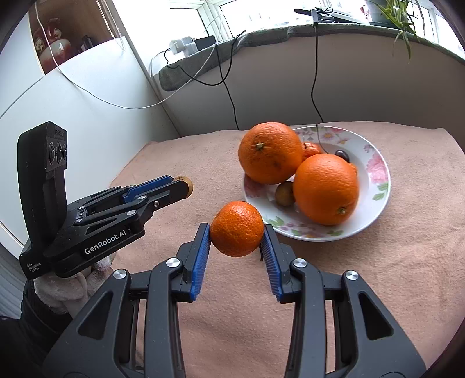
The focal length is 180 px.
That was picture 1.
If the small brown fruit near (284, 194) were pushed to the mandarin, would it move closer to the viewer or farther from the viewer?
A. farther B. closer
B
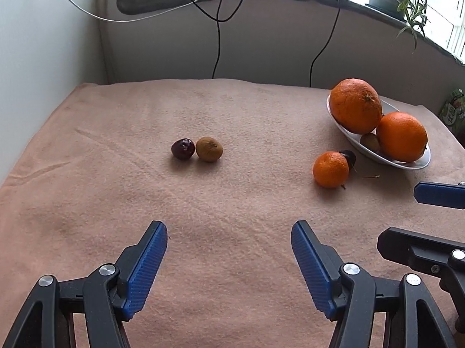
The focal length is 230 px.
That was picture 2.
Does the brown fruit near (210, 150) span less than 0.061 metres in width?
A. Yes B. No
A
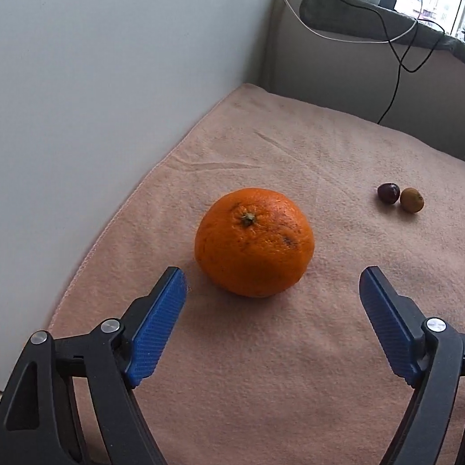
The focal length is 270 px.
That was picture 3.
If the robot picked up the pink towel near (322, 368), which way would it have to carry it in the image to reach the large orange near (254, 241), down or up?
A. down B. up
B
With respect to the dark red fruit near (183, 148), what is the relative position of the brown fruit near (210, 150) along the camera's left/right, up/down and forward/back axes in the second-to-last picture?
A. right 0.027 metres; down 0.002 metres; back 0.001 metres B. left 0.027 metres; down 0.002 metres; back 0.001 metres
A
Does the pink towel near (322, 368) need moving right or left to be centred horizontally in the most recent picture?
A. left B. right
A
